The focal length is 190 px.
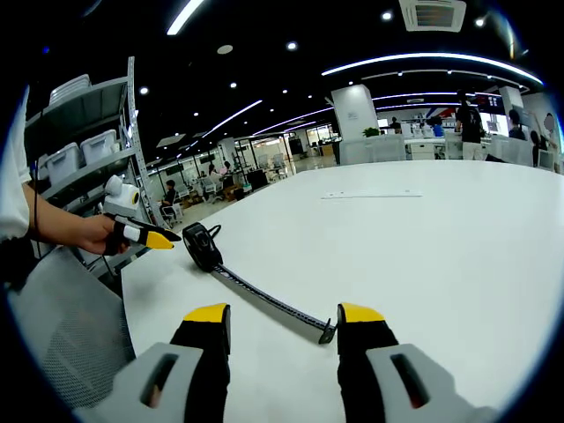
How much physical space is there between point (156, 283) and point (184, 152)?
19.184 feet

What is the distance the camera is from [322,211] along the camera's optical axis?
455 mm

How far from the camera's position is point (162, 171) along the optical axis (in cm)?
470.0

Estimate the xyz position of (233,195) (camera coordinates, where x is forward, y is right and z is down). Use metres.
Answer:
(4.582, -1.311, -0.580)

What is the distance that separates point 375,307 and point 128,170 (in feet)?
5.802

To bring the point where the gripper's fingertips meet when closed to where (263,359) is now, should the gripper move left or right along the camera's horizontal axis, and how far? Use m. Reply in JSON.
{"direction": "left", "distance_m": 0.024}

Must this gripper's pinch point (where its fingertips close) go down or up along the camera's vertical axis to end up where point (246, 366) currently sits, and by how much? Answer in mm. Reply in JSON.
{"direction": "down", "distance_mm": 78}

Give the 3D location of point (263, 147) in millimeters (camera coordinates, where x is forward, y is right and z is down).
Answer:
(5324, -630, -2125)

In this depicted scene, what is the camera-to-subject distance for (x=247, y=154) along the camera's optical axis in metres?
5.411

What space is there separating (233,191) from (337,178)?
3.986m

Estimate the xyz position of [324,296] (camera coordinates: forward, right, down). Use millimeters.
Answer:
(200, 46, 91)

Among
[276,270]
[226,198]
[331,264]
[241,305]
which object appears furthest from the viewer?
[226,198]

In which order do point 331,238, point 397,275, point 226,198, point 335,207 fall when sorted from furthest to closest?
point 226,198 → point 335,207 → point 331,238 → point 397,275

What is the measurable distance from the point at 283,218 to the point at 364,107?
5185mm

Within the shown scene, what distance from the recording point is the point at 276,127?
518.1 cm

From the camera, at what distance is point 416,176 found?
52.6 cm

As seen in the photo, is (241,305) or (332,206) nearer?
(241,305)

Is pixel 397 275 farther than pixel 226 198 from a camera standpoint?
No

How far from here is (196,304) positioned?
23.5 centimetres

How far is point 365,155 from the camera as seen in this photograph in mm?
1023

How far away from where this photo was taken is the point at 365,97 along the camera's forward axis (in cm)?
397.1

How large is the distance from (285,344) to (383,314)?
102 millimetres

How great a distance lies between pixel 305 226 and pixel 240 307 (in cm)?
22.8

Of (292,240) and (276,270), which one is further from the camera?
(292,240)

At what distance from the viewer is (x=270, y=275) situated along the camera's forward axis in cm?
26.8

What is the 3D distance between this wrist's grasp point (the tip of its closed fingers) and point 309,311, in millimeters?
76

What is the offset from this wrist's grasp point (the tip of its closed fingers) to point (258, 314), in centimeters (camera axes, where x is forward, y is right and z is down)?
(7.3, -3.5, 5.2)
